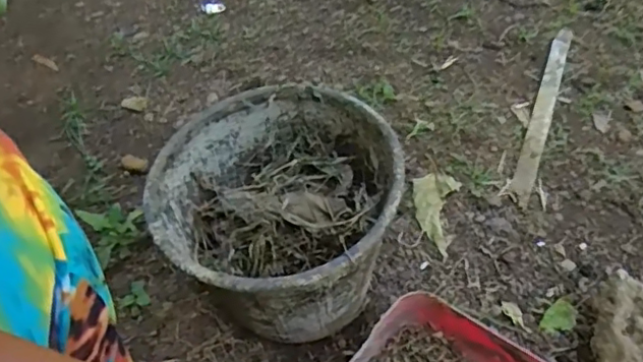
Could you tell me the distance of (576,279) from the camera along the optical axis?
0.79m

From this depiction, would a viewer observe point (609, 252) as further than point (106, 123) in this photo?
No

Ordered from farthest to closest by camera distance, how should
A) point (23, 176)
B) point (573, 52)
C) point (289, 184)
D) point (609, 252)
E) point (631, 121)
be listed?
1. point (573, 52)
2. point (631, 121)
3. point (609, 252)
4. point (289, 184)
5. point (23, 176)

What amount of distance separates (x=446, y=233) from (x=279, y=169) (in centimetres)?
26.9

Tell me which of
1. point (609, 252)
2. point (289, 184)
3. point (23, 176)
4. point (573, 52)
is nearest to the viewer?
point (23, 176)

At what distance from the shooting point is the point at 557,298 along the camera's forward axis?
76.6 cm

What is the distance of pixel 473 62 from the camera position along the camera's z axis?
3.602 ft

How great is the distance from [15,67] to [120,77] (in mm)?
232

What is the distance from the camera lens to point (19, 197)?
399 mm

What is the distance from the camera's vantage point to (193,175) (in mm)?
714

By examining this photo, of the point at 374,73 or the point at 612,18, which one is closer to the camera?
the point at 374,73

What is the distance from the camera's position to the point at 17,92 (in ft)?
3.77

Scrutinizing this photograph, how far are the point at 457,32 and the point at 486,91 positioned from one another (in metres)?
0.19

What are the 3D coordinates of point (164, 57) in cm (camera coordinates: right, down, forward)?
(-29.0, -22.8, 113.7)

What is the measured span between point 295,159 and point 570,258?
1.283 feet

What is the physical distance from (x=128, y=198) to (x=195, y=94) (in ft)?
0.85

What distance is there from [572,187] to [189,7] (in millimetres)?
807

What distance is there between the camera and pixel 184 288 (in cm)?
81.6

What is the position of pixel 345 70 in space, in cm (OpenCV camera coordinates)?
(4.3, -19.7, 110.1)

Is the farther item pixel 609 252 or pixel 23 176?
pixel 609 252

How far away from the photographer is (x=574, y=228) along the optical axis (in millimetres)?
845

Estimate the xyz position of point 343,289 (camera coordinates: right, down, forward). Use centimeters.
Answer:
(2.3, 11.2, 63.8)

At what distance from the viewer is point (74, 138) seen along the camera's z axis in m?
1.03
